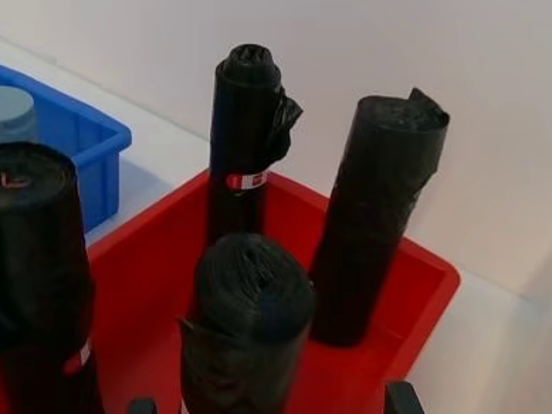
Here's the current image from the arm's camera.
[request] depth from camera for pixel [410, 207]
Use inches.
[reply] Around 11.8 inches.
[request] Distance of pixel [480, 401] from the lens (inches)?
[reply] Around 13.8 inches.
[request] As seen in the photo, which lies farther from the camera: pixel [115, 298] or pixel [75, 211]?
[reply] Pixel [115, 298].
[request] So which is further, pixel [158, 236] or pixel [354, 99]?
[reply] Pixel [354, 99].
